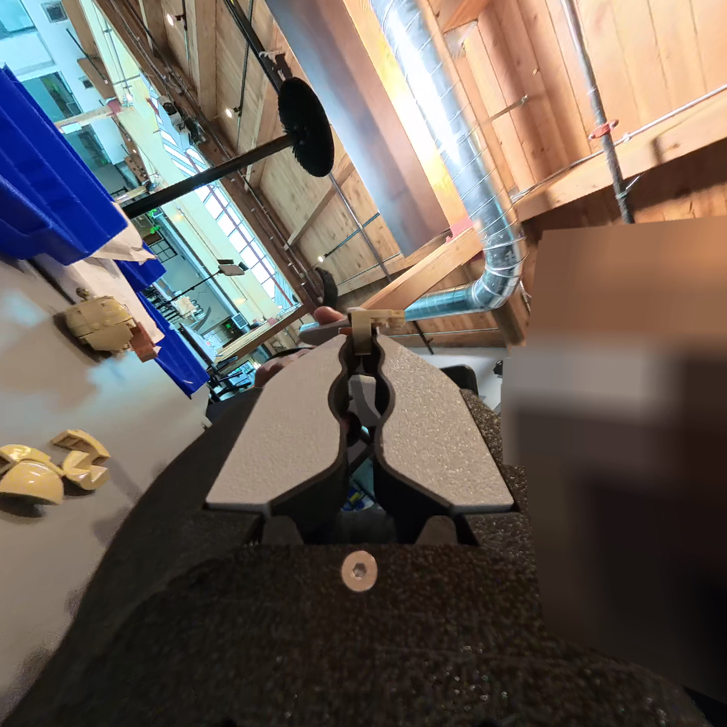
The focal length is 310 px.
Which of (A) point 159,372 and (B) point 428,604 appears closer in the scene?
(B) point 428,604

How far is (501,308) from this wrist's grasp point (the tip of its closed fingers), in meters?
2.721

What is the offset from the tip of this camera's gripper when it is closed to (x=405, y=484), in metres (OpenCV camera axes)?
(0.010, 0.037, -0.076)

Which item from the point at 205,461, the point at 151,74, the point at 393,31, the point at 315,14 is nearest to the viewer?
the point at 205,461

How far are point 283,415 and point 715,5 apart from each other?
2561 mm

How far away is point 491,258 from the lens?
203.7 centimetres

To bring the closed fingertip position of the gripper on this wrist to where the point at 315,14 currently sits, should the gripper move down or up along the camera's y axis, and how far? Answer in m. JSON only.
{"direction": "up", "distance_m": 2.226}

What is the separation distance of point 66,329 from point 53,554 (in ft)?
0.817

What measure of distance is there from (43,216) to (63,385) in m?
0.163

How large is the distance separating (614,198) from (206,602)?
9.229ft

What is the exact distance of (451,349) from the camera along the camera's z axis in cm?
391.9

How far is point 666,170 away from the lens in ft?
5.840

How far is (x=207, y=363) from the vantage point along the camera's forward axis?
170.66 inches

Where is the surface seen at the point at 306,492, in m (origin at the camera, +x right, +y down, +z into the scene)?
(-0.012, 0.028, 0.066)

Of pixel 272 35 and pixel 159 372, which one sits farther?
pixel 272 35

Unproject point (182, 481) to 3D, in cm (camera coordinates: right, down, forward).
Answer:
(-4.0, 2.6, 6.7)

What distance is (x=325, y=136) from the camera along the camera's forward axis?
56.32 inches

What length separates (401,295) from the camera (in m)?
2.050

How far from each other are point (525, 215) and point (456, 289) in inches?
28.08

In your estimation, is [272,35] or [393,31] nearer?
[393,31]

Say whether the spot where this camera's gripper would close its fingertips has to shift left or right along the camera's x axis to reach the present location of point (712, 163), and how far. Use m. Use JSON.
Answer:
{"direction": "right", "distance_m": 1.872}

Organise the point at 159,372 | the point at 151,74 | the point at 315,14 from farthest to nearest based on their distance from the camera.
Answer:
1. the point at 151,74
2. the point at 315,14
3. the point at 159,372

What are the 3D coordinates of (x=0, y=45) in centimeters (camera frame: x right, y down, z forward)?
(-535.4, -469.0, 449.5)

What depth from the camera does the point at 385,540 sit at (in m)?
0.342

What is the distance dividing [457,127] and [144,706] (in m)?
2.259

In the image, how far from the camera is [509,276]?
205.8 cm

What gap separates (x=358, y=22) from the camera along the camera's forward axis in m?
2.007
